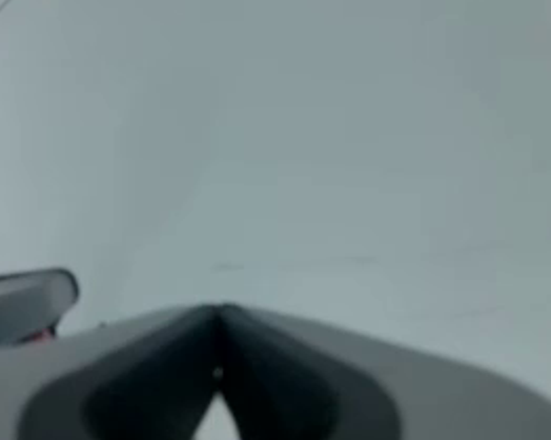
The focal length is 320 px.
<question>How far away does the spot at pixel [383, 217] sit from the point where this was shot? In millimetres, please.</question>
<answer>Around 509 mm.</answer>
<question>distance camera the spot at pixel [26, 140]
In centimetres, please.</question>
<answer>Around 82.1 cm.</answer>
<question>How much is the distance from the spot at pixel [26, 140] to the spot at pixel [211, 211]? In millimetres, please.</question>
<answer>Around 762 mm.</answer>
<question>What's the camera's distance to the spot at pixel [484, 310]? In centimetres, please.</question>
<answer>Around 47.1 cm.</answer>
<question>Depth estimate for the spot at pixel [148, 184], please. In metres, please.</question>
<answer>Around 0.658 m.</answer>
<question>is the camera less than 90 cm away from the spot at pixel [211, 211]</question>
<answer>Yes.</answer>
